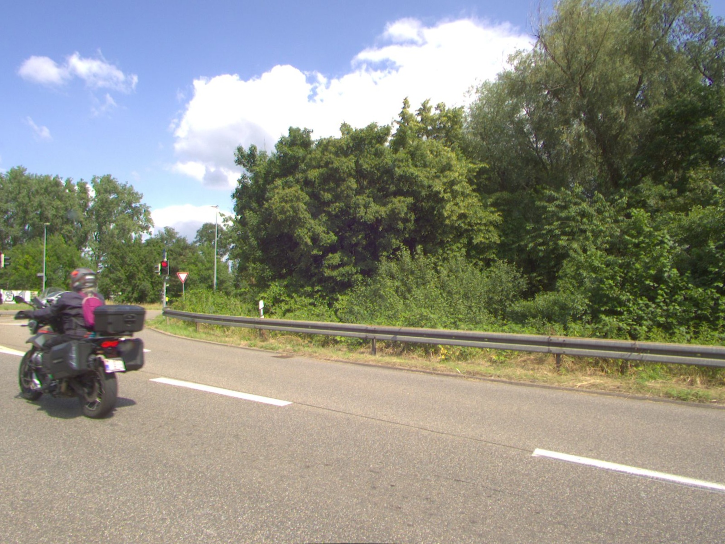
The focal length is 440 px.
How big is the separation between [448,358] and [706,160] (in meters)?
14.7

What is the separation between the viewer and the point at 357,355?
10.3 meters

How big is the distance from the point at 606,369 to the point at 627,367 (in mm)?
907

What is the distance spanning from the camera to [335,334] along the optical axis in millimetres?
10924

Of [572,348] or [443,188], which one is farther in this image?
[443,188]

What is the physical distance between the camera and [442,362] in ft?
30.9

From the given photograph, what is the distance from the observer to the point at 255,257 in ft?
90.8

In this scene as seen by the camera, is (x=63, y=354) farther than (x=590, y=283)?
No

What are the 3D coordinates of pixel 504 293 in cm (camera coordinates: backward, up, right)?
(-1958, -93, 617)

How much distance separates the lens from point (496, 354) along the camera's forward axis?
383 inches

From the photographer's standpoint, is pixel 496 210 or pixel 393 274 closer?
pixel 393 274

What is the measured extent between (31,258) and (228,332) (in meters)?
78.1

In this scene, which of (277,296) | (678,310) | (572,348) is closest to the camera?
(572,348)

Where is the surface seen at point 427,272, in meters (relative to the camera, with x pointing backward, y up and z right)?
(-17.79, -0.02, 2.55)

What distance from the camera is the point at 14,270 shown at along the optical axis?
7253 centimetres

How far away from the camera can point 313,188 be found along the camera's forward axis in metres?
25.4

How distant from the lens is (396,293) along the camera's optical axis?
1862 cm

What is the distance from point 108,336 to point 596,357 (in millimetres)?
7454

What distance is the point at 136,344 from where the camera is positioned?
506cm

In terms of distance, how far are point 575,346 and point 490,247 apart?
1682cm

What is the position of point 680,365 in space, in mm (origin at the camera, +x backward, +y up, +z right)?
(-7147, -1416, 4996)

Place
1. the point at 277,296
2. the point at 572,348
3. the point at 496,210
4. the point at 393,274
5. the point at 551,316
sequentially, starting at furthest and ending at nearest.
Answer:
the point at 496,210 → the point at 277,296 → the point at 393,274 → the point at 551,316 → the point at 572,348

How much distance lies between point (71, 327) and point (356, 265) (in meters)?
17.8
